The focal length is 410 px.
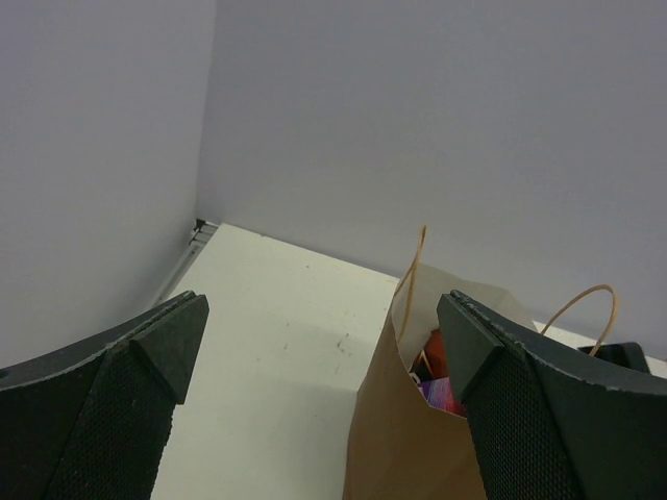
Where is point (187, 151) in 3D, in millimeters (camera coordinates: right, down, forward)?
(-266, -177, 704)

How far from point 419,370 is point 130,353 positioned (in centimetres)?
44.9

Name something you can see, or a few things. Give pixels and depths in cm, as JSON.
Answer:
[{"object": "bag", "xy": [406, 439], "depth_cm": 35.3}]

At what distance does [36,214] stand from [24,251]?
3.7cm

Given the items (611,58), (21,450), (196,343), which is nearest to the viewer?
(21,450)

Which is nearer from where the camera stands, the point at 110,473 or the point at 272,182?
the point at 110,473

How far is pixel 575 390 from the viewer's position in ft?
0.22

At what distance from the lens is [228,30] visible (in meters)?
0.65

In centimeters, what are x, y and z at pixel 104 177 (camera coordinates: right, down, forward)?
(-27.6, -8.9, 47.2)

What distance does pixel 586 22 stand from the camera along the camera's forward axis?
0.58 meters

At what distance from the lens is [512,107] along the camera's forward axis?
66.5 cm

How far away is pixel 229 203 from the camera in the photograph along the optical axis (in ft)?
2.76

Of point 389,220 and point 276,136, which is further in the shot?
point 389,220

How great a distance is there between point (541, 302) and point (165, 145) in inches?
31.90

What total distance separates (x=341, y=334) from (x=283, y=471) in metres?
0.25

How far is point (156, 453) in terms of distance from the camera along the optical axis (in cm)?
11.7

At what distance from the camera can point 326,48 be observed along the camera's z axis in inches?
25.49

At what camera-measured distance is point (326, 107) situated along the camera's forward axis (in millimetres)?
703
